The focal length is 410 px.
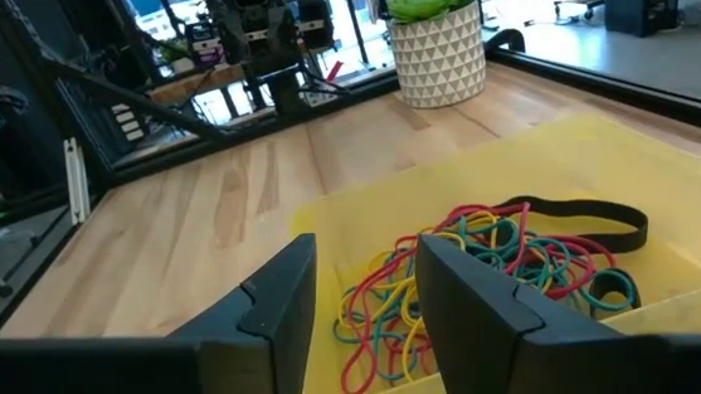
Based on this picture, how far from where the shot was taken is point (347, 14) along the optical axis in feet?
13.656

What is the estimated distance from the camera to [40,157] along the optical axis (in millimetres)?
3191

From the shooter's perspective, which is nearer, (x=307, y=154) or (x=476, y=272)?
(x=476, y=272)

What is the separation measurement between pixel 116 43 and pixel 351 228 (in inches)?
82.23

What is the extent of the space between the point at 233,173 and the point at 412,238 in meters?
0.355

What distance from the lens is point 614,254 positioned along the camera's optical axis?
284 millimetres

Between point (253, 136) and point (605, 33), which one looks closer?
point (253, 136)

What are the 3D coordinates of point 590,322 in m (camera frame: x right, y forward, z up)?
(0.037, 0.065, -0.020)

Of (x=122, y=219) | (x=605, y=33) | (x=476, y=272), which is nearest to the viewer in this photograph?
(x=476, y=272)

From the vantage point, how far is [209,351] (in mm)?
36

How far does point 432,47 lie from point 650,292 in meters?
0.411

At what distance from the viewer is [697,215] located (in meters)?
0.265

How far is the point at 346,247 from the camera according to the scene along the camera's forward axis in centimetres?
35.1

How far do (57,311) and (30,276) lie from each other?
13.0 cm

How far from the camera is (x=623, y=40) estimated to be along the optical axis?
310.0 centimetres

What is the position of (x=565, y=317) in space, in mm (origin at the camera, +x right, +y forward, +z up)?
(34, 66, -19)

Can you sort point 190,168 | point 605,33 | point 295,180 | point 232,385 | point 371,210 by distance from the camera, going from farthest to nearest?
point 605,33 > point 190,168 > point 295,180 > point 371,210 > point 232,385

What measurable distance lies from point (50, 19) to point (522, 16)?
4.200 meters

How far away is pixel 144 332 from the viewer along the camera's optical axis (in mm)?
351

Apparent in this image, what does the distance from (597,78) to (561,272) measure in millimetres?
361

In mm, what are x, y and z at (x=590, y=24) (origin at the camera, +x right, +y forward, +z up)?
(2135, 3659, 1534)

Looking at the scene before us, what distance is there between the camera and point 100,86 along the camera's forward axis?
0.651 metres

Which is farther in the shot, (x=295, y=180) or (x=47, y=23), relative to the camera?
(x=47, y=23)
